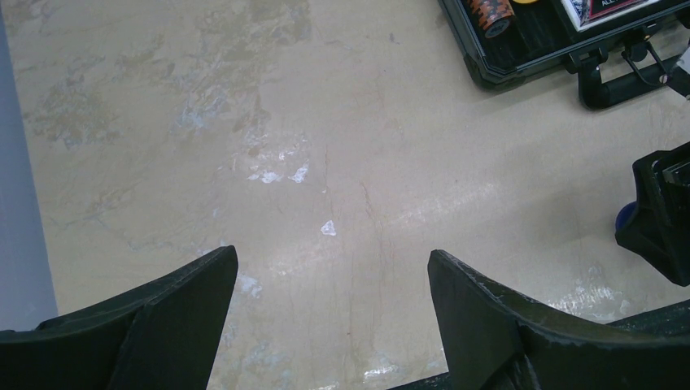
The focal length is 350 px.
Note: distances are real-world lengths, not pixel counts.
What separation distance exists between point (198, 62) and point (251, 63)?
0.069 meters

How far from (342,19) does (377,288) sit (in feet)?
1.046

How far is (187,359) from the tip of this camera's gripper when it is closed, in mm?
65

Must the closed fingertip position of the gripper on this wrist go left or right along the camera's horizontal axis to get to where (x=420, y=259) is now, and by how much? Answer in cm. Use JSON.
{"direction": "right", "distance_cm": 8.4}

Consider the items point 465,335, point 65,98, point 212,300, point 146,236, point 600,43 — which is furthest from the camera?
point 65,98

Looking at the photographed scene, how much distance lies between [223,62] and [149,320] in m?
0.412

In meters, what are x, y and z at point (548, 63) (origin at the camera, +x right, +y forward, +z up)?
(0.203, 0.354, 0.135)

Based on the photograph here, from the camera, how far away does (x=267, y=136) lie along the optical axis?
1.353ft

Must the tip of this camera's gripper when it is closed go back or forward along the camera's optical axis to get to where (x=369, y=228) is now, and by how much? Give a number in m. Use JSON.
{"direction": "forward", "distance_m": 0.239}

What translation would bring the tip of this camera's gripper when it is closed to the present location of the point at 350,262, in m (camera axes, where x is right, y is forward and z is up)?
(0.008, 0.237, -0.047)

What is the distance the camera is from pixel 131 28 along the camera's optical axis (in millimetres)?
449

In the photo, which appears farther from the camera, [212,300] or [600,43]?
[600,43]

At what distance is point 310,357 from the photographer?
377 mm

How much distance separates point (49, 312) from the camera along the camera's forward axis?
0.410 meters

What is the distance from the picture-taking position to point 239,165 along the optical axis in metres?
0.411

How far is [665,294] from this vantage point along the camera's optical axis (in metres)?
0.350

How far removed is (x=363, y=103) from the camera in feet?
1.330

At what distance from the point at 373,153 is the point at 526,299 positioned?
1.036ft

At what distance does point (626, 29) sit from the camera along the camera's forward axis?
337 mm

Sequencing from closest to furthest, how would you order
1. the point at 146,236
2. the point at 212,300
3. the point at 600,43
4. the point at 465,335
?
the point at 465,335, the point at 212,300, the point at 600,43, the point at 146,236

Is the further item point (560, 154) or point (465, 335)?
point (560, 154)

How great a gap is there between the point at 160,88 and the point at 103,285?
0.248 metres

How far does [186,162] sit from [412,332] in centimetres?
32.4

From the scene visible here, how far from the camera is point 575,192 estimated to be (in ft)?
1.215

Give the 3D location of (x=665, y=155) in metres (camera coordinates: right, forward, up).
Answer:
(0.213, 0.234, 0.028)

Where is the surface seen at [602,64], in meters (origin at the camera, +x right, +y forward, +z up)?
(0.275, 0.377, 0.144)

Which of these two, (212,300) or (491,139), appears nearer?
(212,300)
